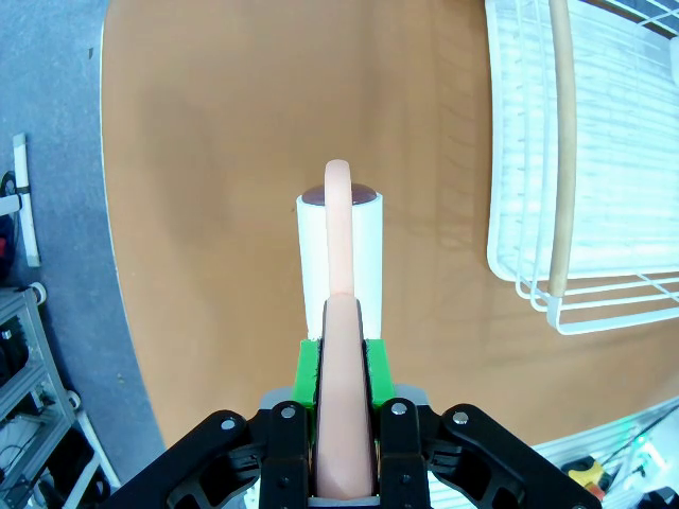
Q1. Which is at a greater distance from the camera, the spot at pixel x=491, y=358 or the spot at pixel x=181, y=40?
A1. the spot at pixel x=491, y=358

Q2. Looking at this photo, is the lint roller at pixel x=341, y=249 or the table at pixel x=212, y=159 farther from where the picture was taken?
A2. the table

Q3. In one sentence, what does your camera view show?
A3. A gripper is around the handle of what looks like a lint roller, above a brown table with a white wire rack on the right.

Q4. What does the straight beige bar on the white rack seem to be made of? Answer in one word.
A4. Wood

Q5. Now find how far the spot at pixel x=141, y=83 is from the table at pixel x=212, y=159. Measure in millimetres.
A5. 110 millimeters

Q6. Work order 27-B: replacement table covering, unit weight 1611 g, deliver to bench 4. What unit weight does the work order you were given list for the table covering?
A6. 1611 g

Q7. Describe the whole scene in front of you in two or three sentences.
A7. A black gripper with green pads is at the bottom of the view, around the pinkish handle of a tool with a white roller and a dark end. Beneath it is a brown tabletop, with a white wire basket that has a wooden bar on the right. A blue-grey floor and some metal framework are visible on the left.

